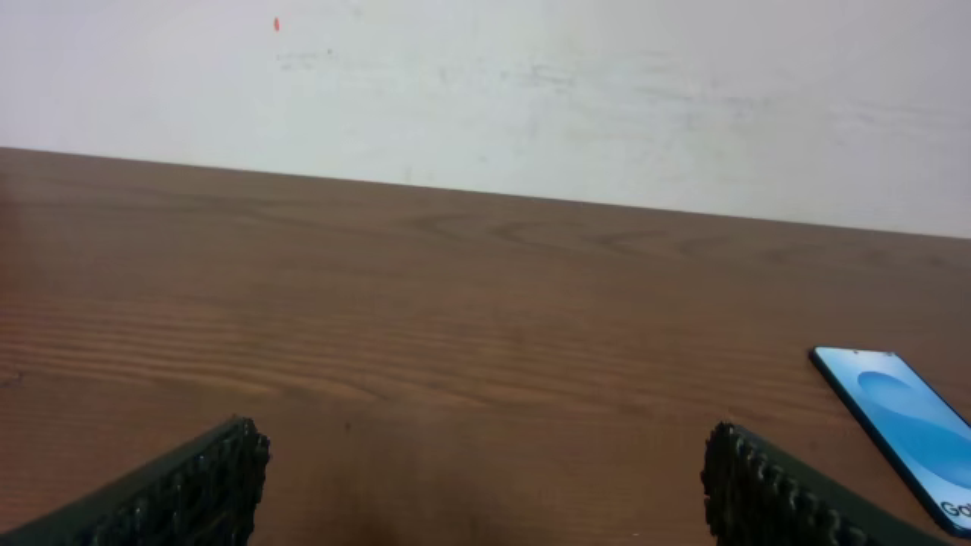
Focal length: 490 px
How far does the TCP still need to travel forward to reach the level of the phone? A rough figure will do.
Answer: 182 millimetres more.
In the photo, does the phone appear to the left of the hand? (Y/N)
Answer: N
